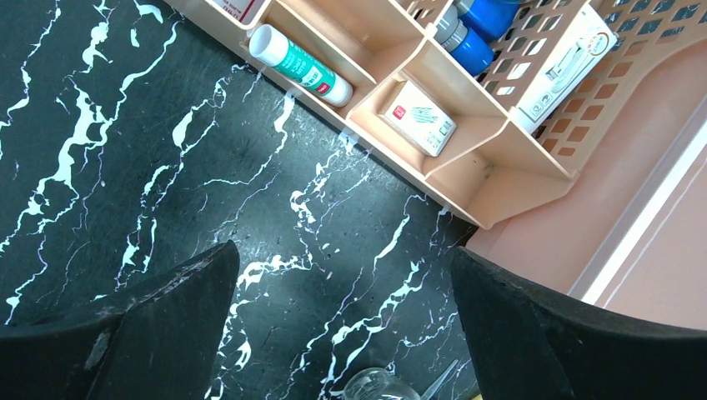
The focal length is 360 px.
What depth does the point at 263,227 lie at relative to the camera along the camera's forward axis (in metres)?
0.293

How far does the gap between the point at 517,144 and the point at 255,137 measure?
19.7 cm

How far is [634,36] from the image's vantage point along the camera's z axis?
0.944ft

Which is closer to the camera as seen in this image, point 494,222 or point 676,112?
point 676,112

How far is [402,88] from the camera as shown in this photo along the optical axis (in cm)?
25.7

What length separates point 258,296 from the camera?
305 mm

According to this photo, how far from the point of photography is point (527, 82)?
241 mm

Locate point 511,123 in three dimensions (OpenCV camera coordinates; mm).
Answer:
(111, -54, 241)

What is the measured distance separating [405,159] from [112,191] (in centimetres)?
21.6

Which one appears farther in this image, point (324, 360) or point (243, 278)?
point (324, 360)

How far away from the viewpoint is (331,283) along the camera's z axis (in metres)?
0.324

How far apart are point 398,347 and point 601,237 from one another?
0.213m

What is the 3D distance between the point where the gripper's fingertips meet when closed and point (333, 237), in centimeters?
16.5

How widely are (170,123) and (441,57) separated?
188 millimetres

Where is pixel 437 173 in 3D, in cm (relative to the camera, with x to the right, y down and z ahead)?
(8.2, -2.7, 32.9)

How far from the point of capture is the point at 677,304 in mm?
345

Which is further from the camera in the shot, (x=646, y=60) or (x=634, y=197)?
(x=646, y=60)

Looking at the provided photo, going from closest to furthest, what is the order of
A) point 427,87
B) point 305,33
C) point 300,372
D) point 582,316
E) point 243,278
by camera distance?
point 582,316 < point 305,33 < point 427,87 < point 243,278 < point 300,372

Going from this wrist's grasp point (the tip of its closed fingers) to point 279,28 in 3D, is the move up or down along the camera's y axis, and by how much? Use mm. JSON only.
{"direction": "up", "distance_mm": 126}

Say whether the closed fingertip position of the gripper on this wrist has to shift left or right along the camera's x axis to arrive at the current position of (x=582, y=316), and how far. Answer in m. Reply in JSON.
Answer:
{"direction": "right", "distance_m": 0.051}

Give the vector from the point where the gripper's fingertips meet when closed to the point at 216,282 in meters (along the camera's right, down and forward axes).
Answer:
(-0.043, 0.008, -0.025)

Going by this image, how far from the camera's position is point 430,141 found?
0.274 metres

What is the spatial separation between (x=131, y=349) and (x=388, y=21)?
207 millimetres

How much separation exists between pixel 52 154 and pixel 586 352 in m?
0.300

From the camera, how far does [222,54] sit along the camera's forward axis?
0.833ft

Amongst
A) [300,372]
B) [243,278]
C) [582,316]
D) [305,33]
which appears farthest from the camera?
[300,372]

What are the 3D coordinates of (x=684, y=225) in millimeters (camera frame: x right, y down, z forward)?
(351, 23, 370)
